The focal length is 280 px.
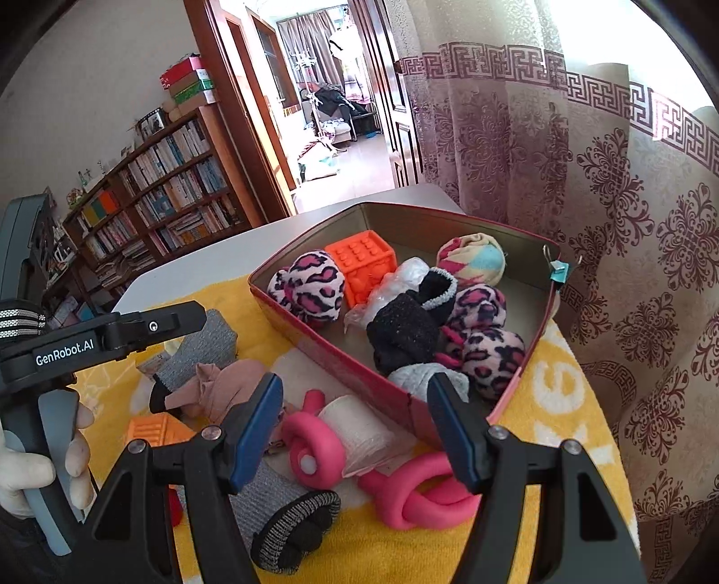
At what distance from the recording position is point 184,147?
3.739ft

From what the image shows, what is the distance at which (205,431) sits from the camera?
7.1 centimetres

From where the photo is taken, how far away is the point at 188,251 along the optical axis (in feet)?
5.190

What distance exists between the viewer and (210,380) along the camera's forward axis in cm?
18.0

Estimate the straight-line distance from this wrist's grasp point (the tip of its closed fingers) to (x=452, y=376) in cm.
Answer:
5.2

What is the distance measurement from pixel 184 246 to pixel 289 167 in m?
1.452

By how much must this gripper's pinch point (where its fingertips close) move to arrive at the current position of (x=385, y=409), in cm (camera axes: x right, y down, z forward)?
(1.8, 2.8, 3.6)

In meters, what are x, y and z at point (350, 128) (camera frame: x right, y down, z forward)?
(-0.065, -2.764, 3.612)

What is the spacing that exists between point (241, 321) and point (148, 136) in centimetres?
169.1

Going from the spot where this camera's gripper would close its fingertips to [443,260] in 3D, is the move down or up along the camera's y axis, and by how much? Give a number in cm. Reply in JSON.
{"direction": "up", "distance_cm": 7.6}

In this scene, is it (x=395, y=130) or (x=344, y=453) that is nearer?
(x=344, y=453)

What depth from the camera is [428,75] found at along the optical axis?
1.018 feet

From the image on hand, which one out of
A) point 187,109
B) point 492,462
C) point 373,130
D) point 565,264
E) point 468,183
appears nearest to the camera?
point 492,462

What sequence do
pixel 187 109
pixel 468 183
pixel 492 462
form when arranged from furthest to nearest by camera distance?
pixel 187 109
pixel 468 183
pixel 492 462

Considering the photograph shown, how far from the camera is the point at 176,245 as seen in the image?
5.142 feet

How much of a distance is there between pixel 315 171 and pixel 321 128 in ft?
3.852

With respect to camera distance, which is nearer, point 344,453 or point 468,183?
point 344,453

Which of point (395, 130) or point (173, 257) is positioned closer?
point (395, 130)

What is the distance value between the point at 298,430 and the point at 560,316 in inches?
23.25

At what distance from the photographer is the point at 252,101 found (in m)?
1.244

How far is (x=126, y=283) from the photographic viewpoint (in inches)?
66.18

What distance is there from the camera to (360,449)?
13.5 cm

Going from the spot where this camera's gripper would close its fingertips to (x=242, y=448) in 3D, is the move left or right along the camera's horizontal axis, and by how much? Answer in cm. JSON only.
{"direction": "left", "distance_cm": 3.5}

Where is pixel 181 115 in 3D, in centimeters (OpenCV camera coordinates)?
(-94.7, -104.7, 100.0)

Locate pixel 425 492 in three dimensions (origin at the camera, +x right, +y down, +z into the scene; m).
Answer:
(0.039, 0.103, 0.123)

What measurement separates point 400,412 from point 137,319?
0.502 feet

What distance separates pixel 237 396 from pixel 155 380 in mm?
98
